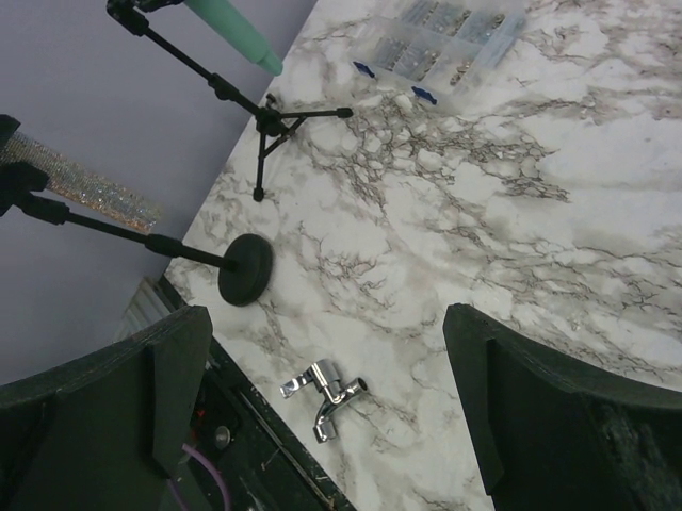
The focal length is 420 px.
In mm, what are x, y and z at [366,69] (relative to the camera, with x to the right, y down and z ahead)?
(30, -251, 557)

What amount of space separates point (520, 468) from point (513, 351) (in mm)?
24

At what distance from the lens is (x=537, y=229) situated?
0.40 meters

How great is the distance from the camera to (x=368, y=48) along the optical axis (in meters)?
0.62

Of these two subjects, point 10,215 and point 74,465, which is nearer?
point 74,465

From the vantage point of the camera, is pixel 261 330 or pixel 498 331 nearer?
pixel 498 331

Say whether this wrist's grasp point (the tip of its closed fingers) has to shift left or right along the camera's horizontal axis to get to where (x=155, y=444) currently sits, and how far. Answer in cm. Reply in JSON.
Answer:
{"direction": "left", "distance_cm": 4.1}

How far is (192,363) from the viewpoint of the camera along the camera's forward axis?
5.07 inches

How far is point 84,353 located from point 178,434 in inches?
32.06

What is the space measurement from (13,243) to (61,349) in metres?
0.23

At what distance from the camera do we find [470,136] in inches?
18.70

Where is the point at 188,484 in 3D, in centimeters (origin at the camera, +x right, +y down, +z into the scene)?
(-21.7, 31.7, 57.7)

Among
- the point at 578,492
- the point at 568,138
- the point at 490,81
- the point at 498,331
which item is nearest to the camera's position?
the point at 578,492

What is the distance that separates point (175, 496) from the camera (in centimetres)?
58.2

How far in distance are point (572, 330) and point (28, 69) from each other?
72.4 cm

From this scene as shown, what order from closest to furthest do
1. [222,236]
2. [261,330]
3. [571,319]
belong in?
[571,319], [261,330], [222,236]

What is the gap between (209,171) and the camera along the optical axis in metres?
0.78

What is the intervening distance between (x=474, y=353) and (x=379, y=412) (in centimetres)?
35.6

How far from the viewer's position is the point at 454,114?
1.625ft

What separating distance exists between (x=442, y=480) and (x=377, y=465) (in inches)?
2.80

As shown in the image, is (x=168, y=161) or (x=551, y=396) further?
(x=168, y=161)

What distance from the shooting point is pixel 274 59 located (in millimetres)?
499

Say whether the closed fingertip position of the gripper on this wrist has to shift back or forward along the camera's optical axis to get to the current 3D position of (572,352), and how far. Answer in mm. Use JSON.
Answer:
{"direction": "forward", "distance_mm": 209}

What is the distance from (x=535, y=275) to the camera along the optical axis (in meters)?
0.39

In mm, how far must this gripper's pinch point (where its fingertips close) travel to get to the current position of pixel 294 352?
404

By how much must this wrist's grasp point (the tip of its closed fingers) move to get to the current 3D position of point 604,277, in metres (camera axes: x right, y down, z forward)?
(0.233, -0.003, 0.211)

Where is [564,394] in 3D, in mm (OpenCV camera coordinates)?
(37, 23, 70)
